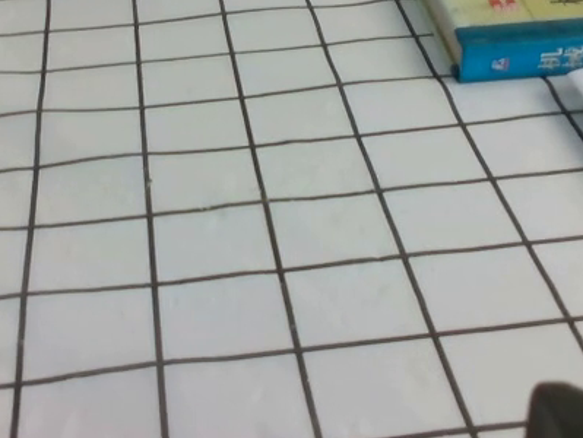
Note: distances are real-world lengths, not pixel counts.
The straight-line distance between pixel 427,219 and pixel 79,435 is 0.16 m.
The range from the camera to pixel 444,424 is 0.29 m.
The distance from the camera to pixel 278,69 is 0.44 m.
